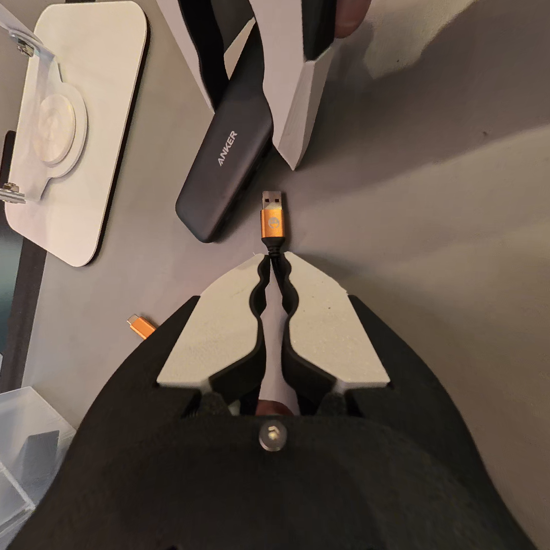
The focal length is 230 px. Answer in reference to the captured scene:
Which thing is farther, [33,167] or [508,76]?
[33,167]

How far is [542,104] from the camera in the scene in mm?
102

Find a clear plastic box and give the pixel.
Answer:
[20, 446]

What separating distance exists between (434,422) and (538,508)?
0.120 m

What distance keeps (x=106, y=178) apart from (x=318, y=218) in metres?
0.188

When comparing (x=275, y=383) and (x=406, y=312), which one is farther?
(x=275, y=383)

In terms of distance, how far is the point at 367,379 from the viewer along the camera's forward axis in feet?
0.209

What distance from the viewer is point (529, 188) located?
0.343 feet

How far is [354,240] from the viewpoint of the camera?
0.434 feet

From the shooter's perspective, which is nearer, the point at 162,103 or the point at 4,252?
the point at 162,103

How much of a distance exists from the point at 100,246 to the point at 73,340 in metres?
0.100

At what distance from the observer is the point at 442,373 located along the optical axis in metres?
0.118

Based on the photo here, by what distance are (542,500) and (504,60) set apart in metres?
0.202

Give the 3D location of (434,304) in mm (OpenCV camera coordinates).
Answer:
(82, 15, 119)

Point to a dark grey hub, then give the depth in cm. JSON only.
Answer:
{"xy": [226, 170], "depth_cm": 13.5}

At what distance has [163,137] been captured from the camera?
0.182m

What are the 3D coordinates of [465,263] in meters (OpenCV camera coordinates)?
(0.094, -0.006, 0.113)

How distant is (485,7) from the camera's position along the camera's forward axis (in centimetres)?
10.9

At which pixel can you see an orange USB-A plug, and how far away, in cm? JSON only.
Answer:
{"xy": [272, 218], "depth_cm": 13.9}

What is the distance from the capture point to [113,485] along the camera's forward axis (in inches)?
1.66
